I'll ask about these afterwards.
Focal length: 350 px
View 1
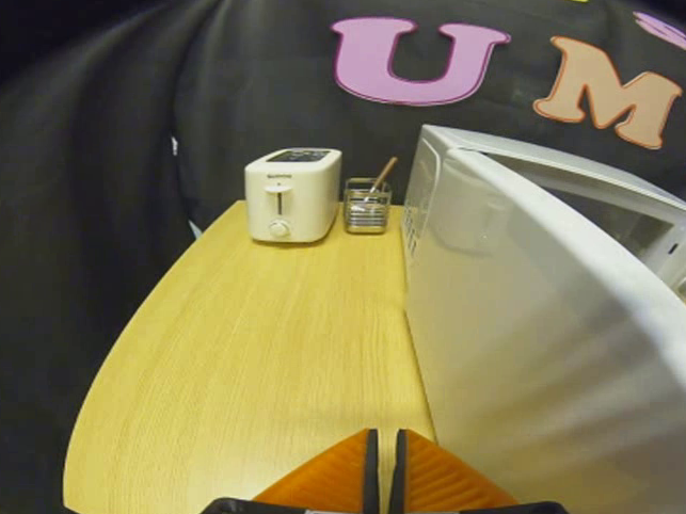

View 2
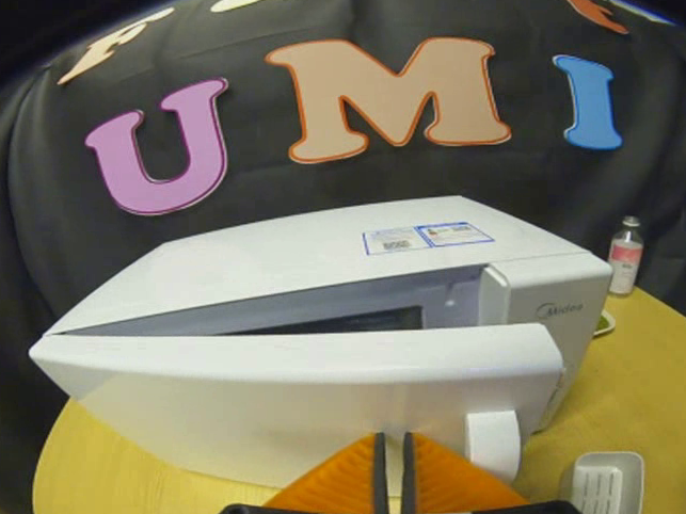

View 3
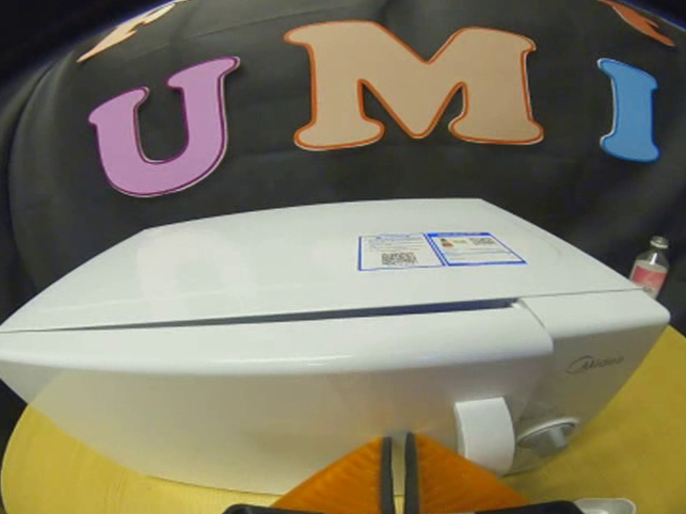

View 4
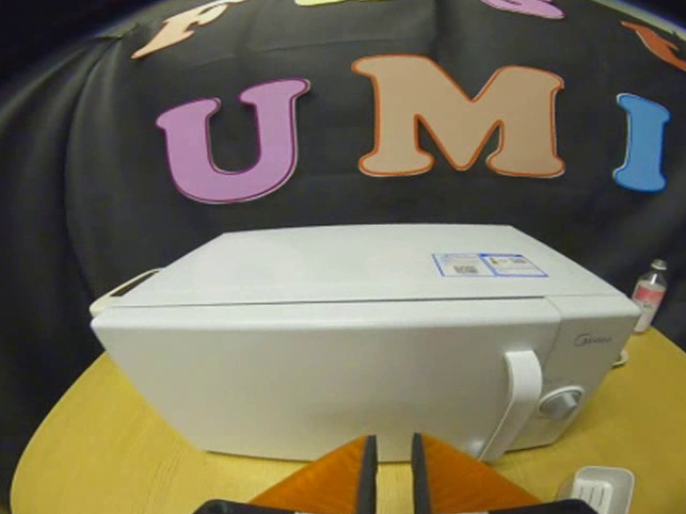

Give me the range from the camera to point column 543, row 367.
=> Somewhere near 0.199m.
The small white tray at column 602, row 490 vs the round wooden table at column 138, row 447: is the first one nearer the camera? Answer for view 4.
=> yes
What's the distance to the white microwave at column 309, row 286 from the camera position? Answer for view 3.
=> Estimated at 0.154m.
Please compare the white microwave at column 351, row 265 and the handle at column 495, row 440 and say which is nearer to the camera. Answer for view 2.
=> The handle is the nearer one.
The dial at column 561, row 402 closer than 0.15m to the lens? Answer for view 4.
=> no
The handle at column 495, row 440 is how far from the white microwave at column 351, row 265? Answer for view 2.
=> Best guess: 0.143m.
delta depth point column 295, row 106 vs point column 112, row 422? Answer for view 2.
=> Point column 295, row 106 is 0.283m farther back.
